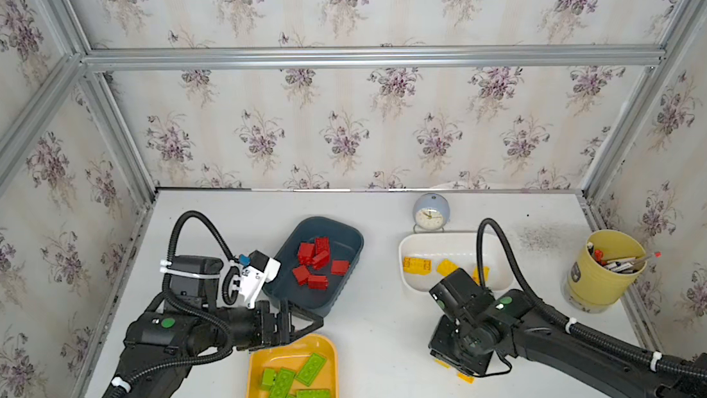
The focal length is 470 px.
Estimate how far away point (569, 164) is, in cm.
124.8
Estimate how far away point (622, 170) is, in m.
1.184
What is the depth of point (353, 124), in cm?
116.2
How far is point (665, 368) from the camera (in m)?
0.473
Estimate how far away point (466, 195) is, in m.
1.276
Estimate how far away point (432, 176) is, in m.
1.261
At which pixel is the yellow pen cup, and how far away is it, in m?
(608, 262), 0.987 m
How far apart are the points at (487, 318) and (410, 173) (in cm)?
69.8
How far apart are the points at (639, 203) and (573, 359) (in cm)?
73.2
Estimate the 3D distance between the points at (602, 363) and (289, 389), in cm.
56.7
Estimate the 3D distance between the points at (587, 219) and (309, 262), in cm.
73.0
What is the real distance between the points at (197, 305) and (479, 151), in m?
0.861
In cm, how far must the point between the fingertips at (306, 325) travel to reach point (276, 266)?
10.8
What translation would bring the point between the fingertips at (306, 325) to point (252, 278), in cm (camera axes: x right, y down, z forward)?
-7.9, -7.8, -3.7
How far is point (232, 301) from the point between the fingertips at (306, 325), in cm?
13.1
